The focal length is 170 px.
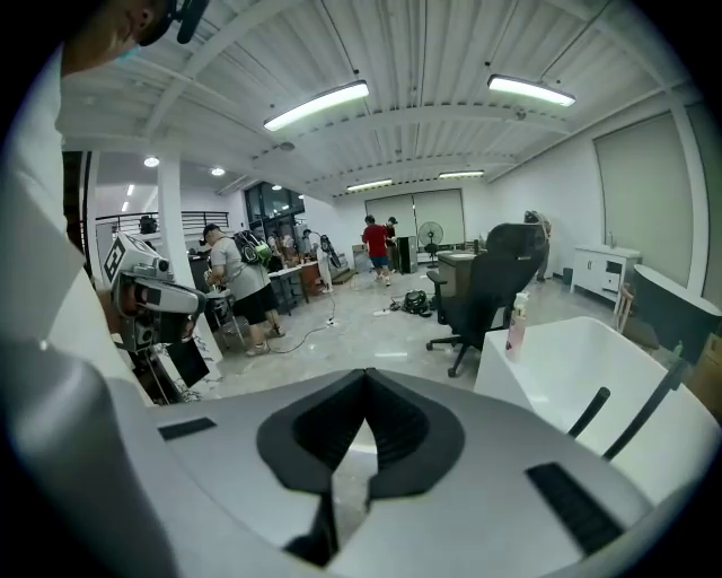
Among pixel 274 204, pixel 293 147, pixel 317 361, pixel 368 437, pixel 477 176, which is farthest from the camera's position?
pixel 274 204

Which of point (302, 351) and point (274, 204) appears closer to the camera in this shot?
point (302, 351)

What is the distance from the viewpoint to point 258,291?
163.7 centimetres

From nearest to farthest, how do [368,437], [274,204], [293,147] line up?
[368,437] < [293,147] < [274,204]

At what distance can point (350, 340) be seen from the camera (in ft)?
6.203

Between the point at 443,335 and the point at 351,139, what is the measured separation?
3.358m

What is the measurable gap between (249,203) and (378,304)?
786.6 centimetres

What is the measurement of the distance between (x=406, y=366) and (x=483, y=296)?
0.853 m

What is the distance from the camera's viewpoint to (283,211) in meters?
6.439

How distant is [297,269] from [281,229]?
472.6 centimetres

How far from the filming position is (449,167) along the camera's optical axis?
150.59 inches

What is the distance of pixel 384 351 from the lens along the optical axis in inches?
63.10

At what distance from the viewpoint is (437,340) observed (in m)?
1.441

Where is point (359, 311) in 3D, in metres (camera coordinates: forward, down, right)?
(2.666, 0.358, -0.067)

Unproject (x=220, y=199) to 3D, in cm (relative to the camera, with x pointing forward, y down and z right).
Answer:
(603.6, -415.8, -666.7)

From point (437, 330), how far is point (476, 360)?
1.988 feet

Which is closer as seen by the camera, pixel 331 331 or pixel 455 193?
pixel 331 331

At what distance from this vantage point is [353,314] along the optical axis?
2.566 metres

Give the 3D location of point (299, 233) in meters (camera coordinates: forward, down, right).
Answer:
(6.401, -2.207, -2.557)

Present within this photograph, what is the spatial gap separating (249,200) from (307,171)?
17.364 feet

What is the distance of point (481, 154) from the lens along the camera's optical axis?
2.922m

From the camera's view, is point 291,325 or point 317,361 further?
point 291,325

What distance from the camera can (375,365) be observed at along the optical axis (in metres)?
1.434
